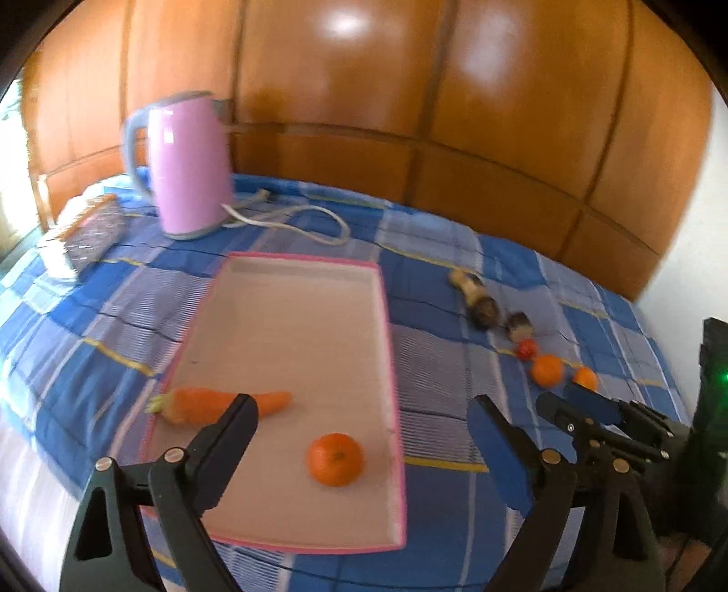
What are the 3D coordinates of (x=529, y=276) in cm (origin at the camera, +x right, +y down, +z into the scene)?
(30.2, -7.3, 43.4)

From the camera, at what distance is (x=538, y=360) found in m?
0.28

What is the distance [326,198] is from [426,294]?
0.30m

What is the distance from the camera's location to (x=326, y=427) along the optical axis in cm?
21.6

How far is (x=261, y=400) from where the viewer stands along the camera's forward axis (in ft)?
0.66

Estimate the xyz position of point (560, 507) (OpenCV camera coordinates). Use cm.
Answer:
(5.1, 4.9, 4.5)

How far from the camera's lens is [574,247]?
19.96 inches

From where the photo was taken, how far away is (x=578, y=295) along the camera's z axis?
45.0cm

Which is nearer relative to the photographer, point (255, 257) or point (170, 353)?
point (170, 353)

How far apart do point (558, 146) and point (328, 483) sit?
2.101 ft

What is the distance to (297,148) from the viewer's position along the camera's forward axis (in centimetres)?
47.0

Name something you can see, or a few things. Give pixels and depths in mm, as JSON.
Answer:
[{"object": "carrot", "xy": [201, 403], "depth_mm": 171}, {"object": "tray", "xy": [386, 365], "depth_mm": 246}, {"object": "tabletop", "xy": [455, 501], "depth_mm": 182}, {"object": "kettle", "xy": [189, 167], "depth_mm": 318}, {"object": "orange", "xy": [336, 459], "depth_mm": 165}]

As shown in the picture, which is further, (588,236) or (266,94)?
(588,236)

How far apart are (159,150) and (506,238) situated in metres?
0.67

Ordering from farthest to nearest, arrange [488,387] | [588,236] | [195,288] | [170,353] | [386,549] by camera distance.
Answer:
[588,236] > [195,288] > [488,387] > [170,353] > [386,549]

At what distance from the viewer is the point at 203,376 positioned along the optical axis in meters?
0.23

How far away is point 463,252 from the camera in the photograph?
45.0 cm

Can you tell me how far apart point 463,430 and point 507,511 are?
0.301ft
